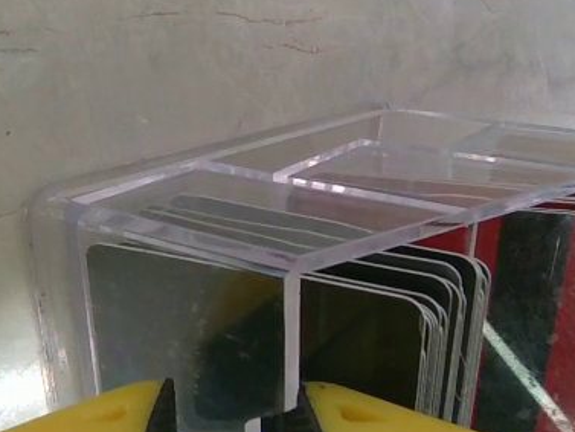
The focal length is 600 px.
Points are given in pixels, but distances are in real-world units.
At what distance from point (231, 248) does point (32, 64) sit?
1.71 inches

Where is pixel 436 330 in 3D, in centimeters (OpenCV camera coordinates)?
(2.1, 1.6, 8.6)

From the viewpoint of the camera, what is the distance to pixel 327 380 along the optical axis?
0.301 feet

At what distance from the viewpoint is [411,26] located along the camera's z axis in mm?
155

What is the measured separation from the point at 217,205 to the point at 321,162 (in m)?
0.04

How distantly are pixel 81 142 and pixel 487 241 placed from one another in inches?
2.83

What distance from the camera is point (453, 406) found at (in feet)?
0.32

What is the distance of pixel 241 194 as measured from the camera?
11.2 cm

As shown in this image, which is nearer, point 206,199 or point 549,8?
point 206,199

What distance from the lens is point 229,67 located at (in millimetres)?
118

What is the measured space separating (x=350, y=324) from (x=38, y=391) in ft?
0.20

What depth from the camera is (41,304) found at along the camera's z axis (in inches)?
4.10

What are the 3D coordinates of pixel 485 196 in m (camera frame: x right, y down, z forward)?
(0.034, -0.004, 0.106)

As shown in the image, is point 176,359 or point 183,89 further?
point 183,89

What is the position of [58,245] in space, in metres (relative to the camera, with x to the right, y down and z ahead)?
(-0.039, 0.005, 0.099)

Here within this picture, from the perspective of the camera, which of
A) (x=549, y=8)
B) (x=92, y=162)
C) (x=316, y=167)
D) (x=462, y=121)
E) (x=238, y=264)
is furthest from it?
(x=549, y=8)

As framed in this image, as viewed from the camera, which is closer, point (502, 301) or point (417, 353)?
point (417, 353)

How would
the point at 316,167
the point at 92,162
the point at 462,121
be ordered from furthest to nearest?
1. the point at 462,121
2. the point at 316,167
3. the point at 92,162

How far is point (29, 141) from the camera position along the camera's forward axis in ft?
0.31

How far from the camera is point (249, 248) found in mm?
85

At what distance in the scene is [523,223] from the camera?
0.10 metres

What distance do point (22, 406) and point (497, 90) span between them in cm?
16.4
